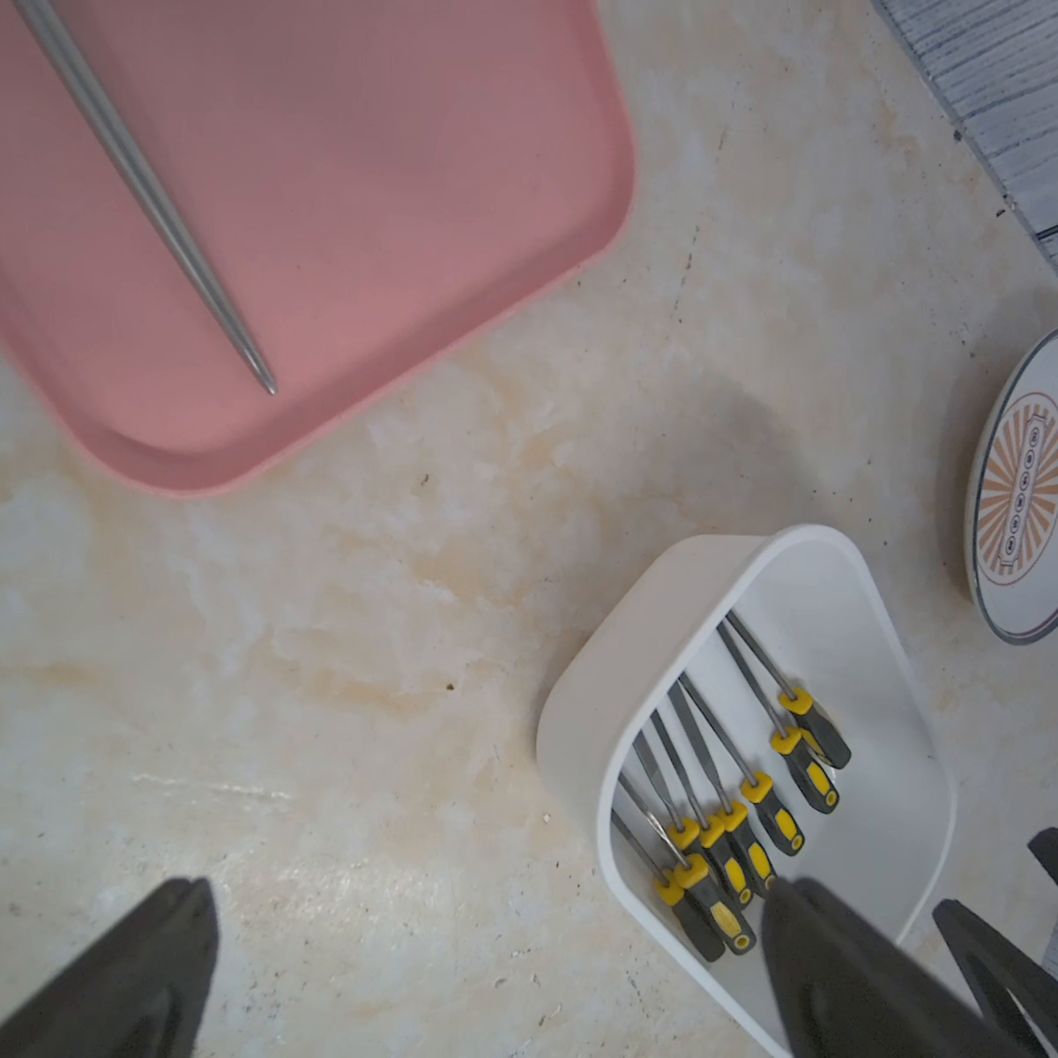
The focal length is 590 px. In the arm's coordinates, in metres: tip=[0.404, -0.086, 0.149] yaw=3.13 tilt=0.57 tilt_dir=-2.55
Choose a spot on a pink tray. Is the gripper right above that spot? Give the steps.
Pink tray: pixel (390, 152)
Spot straight below the gripper: (292, 646)
Offset right in the image ≈ 0.038 m
Offset up in the image ≈ 0.157 m
Image right, in the arm's axes = (cos(yaw), sin(yaw)) = (cos(3.13), sin(3.13)) = (-1.000, 0.012)
Image up, in the arm's axes = (-sin(yaw), cos(yaw)) = (-0.012, -1.000)
Move = offset right × image right + offset up × image up = 0.038 × (-1.000, 0.012) + 0.157 × (-0.012, -1.000) = (-0.040, -0.157) m
Target = tip + move = (0.404, -0.086) + (-0.040, -0.157) = (0.364, -0.243) m
Length of the move = √((-0.040)² + (-0.157)²) = 0.162 m
Lined up (within 0.02 m)? 0.162 ≥ 0.02, so no
